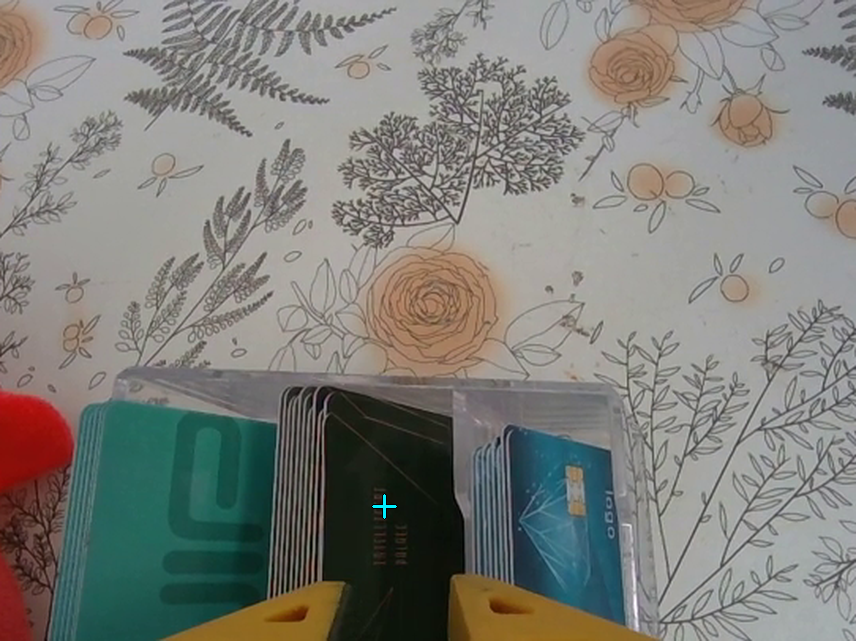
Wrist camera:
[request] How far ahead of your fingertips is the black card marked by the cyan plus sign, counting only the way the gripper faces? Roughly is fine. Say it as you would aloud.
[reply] one inch
